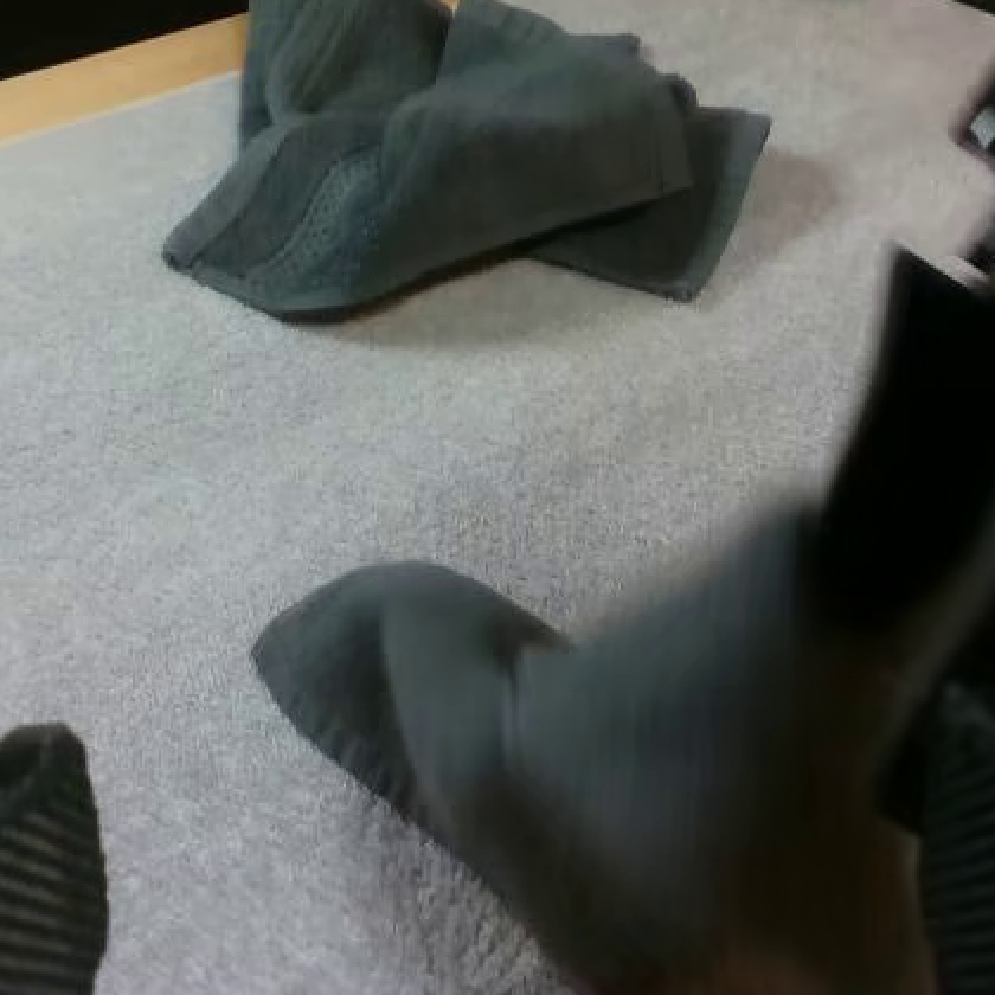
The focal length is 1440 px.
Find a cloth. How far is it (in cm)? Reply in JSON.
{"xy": [420, 140], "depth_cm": 59.9}
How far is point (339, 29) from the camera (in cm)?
70.2
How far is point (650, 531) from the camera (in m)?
0.534
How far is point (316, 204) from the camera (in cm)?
62.9
